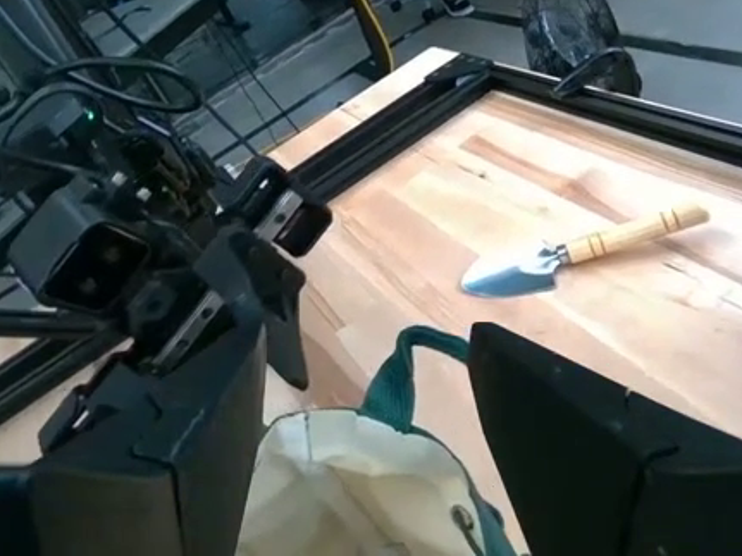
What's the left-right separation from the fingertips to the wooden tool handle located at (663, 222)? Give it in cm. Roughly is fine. 23 centimeters to the right
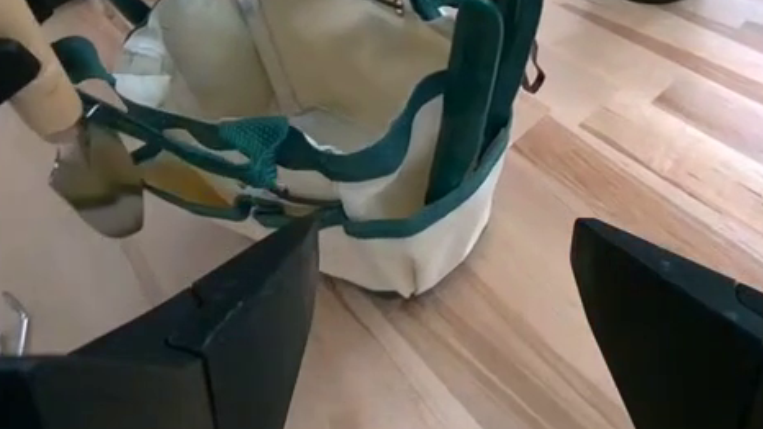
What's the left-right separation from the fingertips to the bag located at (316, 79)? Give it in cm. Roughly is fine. 7 centimeters to the left
